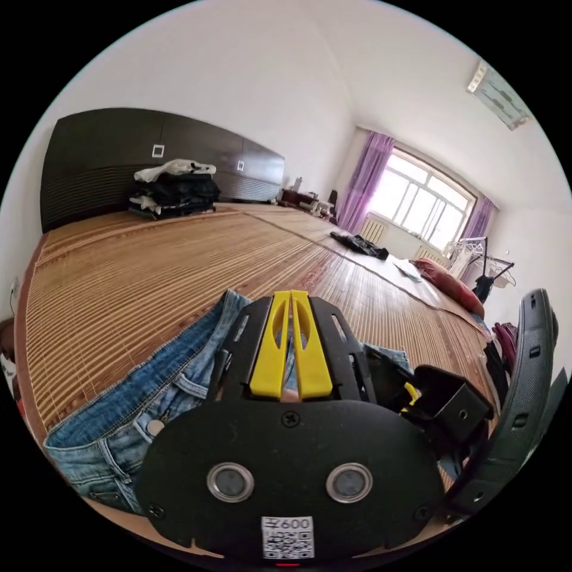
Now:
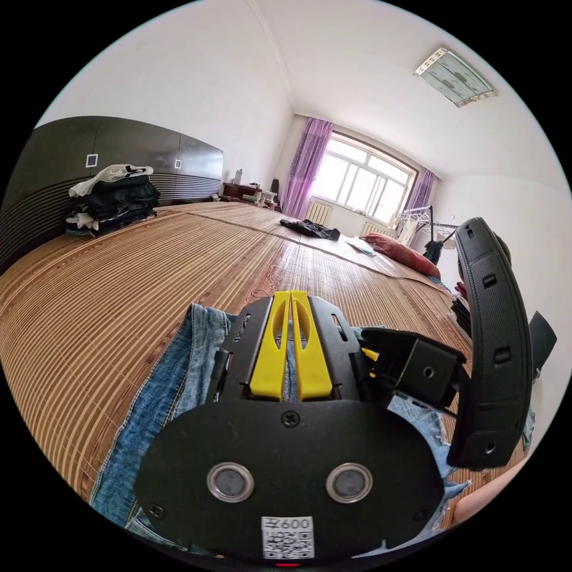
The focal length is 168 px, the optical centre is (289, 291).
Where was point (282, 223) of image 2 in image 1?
[332, 235]
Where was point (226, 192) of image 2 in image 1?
[284, 197]
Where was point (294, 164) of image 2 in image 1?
[354, 177]
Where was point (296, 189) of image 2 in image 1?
[354, 203]
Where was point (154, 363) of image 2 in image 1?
[185, 327]
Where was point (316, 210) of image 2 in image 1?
[371, 227]
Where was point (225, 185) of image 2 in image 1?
[284, 191]
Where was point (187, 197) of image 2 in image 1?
[246, 198]
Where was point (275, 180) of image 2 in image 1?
[334, 192]
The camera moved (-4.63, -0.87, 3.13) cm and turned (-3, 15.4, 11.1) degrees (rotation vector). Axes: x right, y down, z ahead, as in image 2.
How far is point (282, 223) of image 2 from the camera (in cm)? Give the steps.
In image 1: (332, 235)
Lens distortion: small
With the camera's turn undone = (332, 235) rotated by (3, -15.4, -11.1) degrees = (274, 224)
Parallax in x = 274 - 282 = -8 px, too small to triangulate
Depth by eye ≈ 128.9 cm
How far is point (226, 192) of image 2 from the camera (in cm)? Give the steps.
In image 1: (284, 197)
Lens distortion: too large to triangulate
Depth by eye ≈ 231.6 cm
